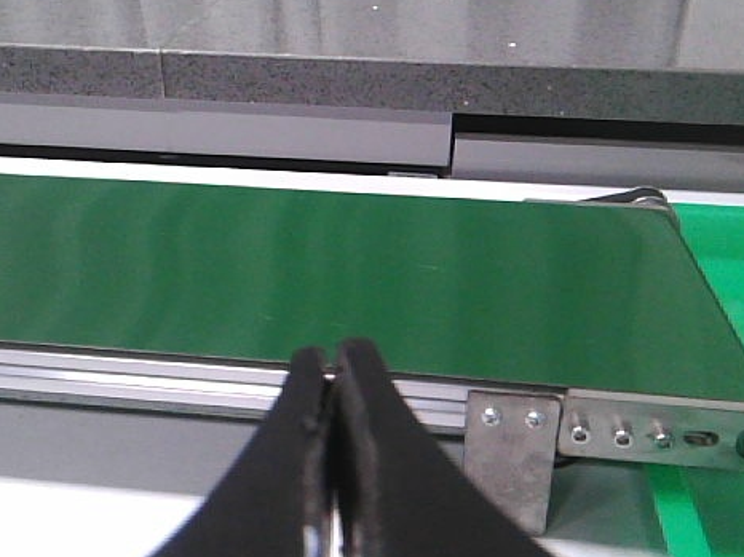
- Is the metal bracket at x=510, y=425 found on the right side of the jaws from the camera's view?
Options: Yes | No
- Yes
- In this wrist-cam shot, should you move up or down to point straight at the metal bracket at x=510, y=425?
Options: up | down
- down
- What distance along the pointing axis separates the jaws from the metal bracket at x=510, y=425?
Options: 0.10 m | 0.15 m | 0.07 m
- 0.15 m
